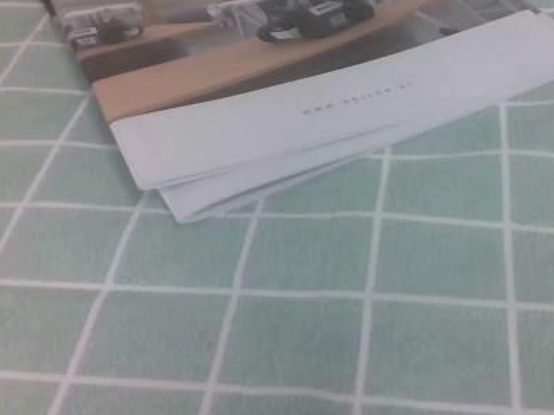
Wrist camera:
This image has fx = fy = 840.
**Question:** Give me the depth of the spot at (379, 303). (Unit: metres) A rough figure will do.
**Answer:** 0.29 metres

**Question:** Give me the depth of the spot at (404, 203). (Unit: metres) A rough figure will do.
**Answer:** 0.32 metres

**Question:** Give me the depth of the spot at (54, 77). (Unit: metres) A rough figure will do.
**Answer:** 0.42 metres

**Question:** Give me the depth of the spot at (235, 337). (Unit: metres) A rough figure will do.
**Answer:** 0.28 metres

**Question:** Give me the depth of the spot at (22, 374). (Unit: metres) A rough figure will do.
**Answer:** 0.28 metres

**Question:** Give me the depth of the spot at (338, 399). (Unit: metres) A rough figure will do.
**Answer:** 0.26 metres

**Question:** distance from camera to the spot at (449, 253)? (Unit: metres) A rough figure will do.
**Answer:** 0.30 metres

